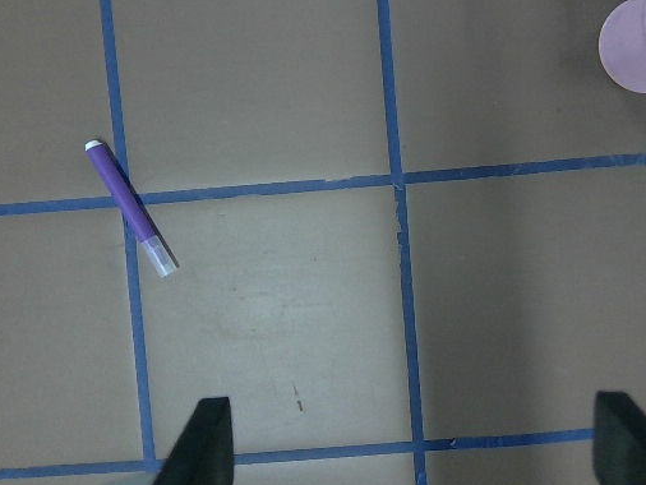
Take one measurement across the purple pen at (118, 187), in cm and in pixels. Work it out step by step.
Real span ~ 13.4 cm
Opposite edges: (92, 141), (169, 273)
Span in the image = sqrt((169 - 92)**2 + (273 - 141)**2) = 153 px
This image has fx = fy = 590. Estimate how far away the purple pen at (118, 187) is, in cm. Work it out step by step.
Depth = focal length * real span / span in the image = 590 * 13.4 / 153 = 51.7 cm
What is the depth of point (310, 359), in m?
0.532
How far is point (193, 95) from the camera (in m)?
0.523
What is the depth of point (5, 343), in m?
0.537
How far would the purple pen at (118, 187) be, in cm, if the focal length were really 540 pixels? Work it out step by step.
Depth = focal length * real span / span in the image = 540 * 13.4 / 153 = 47.3 cm
